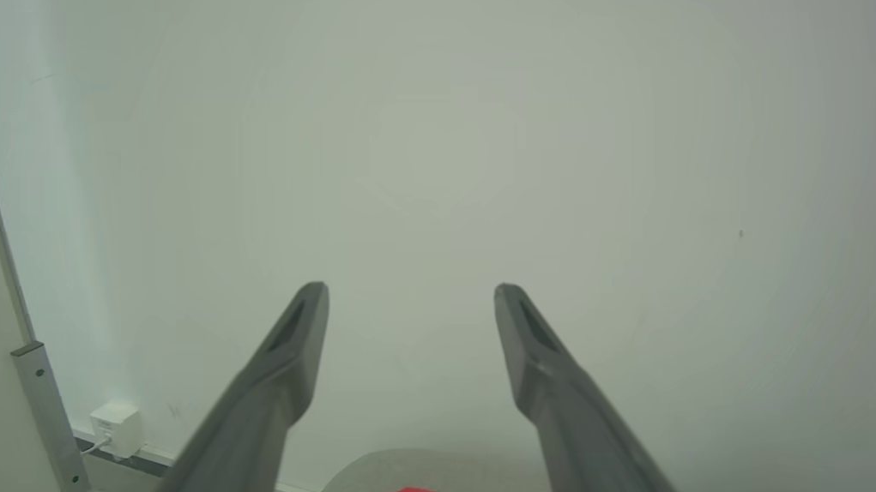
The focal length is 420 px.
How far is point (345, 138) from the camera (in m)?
0.553
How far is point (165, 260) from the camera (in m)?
0.707
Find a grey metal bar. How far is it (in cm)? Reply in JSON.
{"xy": [31, 358], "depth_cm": 66.8}
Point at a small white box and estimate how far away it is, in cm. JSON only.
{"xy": [115, 418], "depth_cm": 80.6}
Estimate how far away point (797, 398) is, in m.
0.440
